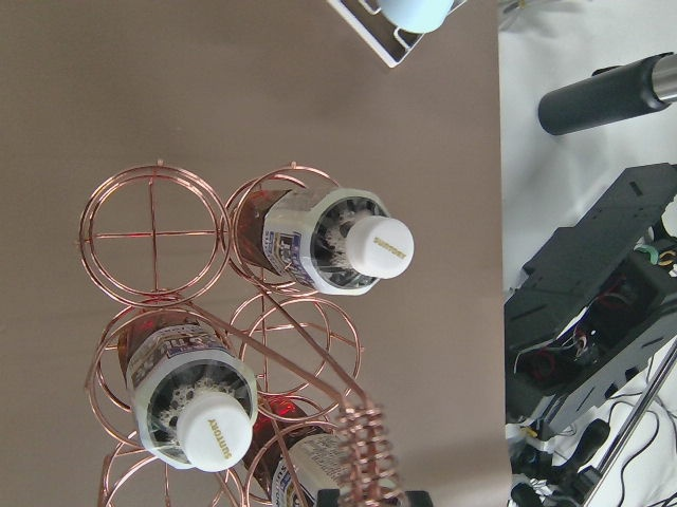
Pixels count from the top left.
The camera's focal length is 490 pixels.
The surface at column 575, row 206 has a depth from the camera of 32.1 inches.
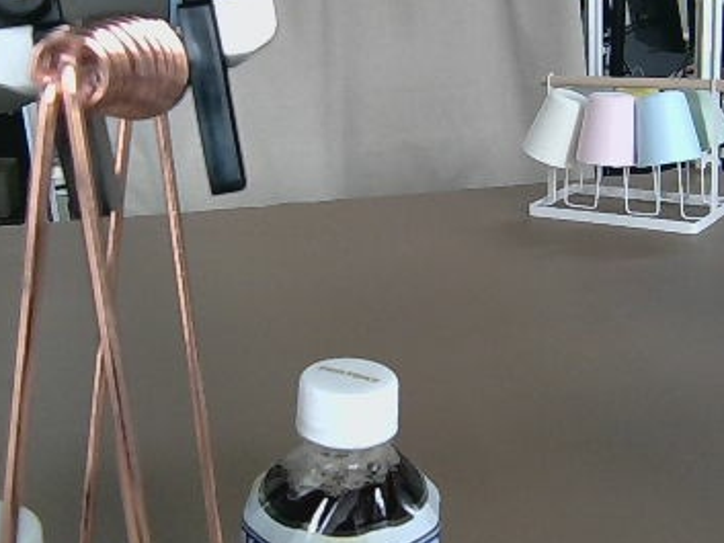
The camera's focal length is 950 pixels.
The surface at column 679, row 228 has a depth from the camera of 44.1 inches.
